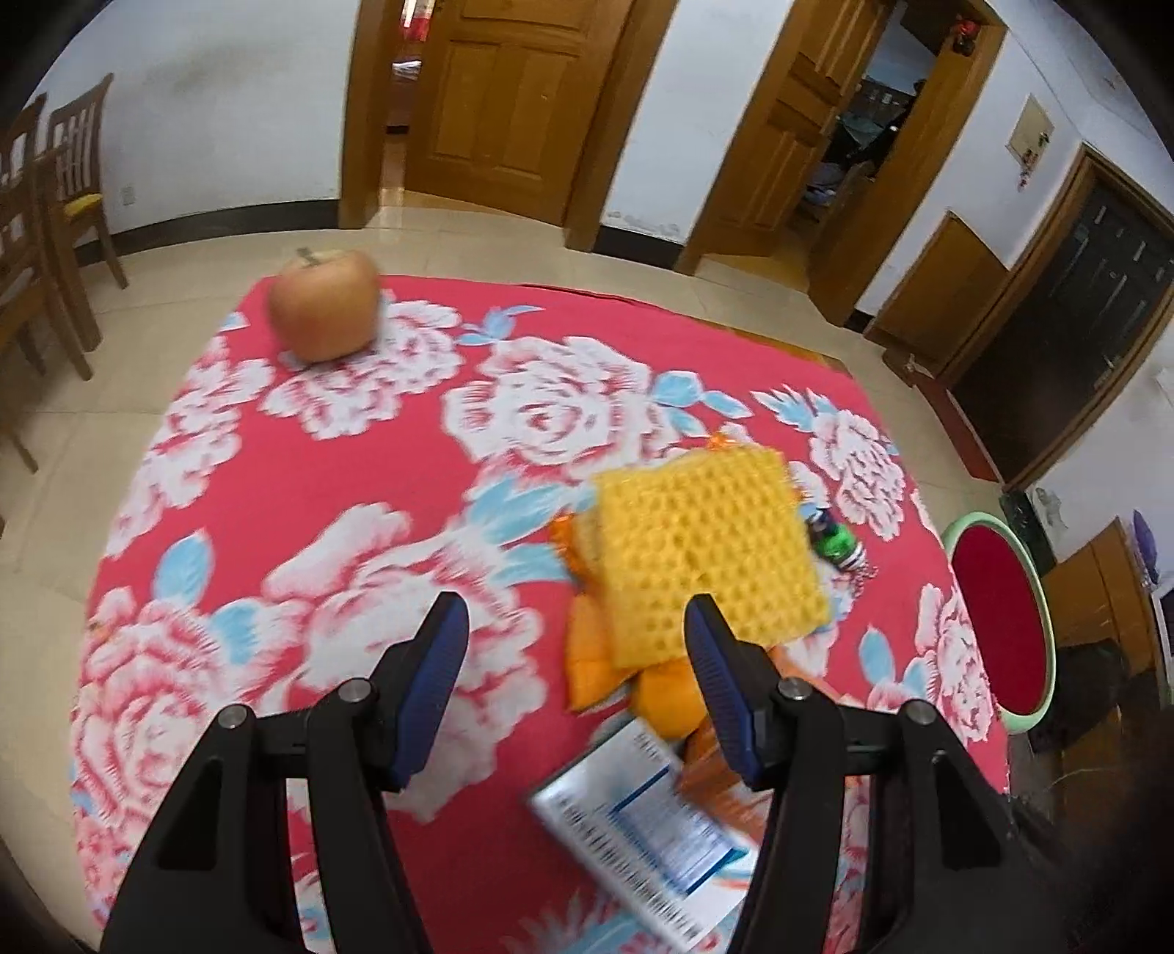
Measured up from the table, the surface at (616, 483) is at 5 cm.
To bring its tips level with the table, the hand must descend 5 cm.
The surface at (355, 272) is 5 cm above the table.
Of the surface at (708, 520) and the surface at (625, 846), the surface at (708, 520) is higher.
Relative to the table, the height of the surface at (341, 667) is 0 cm.
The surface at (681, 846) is 2 cm above the table.
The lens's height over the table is 17 cm.
